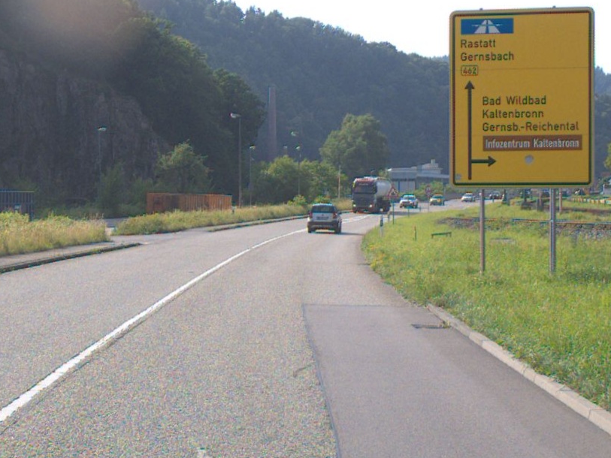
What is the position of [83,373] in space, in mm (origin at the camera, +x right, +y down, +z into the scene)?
(-2069, 1284, 11294)

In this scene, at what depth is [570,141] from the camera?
844 inches

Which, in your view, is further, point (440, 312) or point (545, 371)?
point (440, 312)

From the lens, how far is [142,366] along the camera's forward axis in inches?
472

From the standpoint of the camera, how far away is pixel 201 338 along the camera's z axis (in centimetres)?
1451

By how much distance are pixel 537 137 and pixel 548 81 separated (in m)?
0.95

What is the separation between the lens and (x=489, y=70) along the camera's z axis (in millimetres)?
21573

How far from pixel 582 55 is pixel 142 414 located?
14.2m

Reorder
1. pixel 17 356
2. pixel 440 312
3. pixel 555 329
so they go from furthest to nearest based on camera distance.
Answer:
pixel 440 312
pixel 555 329
pixel 17 356

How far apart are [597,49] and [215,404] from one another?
13679 mm

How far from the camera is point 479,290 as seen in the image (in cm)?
1918

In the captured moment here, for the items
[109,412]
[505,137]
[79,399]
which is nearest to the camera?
[109,412]

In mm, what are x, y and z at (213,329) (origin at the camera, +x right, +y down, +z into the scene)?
(-1196, 1241, 15745)

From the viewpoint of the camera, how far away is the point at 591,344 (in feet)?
36.8

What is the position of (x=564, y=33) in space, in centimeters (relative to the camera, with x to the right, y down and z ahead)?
(454, -328, 2136)

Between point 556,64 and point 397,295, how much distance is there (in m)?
4.92

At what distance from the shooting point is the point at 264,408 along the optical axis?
9.44m

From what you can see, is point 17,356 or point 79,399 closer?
point 79,399

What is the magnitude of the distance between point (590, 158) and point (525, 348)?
934 cm

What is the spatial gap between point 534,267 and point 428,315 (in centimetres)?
591

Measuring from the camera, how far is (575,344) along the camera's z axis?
1201cm

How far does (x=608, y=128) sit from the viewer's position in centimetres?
2126

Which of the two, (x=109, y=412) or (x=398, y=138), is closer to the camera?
(x=109, y=412)
